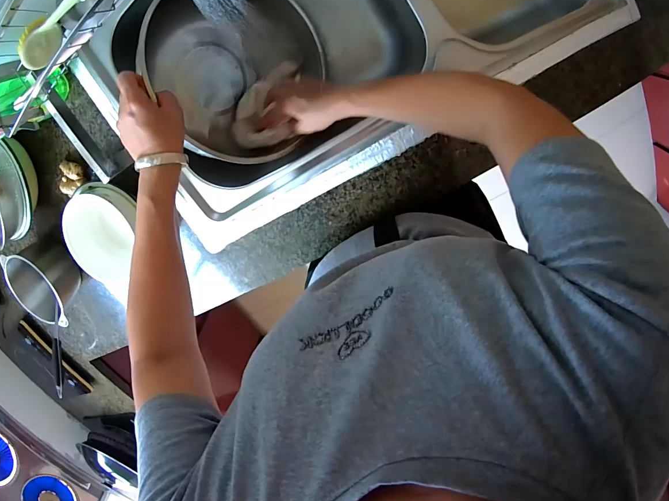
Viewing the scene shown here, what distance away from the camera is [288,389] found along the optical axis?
24.1 cm

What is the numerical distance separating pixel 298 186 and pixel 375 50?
10.94 inches

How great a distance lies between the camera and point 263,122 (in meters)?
0.51

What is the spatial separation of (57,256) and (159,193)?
1.524 ft

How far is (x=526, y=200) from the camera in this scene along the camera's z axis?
226 mm

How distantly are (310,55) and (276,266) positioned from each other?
35.7 centimetres

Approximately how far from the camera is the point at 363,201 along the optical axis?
497mm

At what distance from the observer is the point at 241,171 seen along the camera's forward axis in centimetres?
48.7

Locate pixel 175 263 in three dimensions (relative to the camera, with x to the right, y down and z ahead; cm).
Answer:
(-16.3, 1.5, 33.6)

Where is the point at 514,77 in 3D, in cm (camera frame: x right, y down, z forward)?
(25.2, -22.4, 38.7)

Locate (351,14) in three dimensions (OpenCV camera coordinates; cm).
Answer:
(4.1, -38.1, 47.9)

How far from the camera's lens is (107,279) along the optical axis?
520mm

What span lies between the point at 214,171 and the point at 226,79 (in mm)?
166

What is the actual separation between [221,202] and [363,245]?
22.2cm

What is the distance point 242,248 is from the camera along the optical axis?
0.55 m

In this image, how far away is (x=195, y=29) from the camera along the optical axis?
17.45 inches

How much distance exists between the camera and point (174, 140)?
0.33 metres
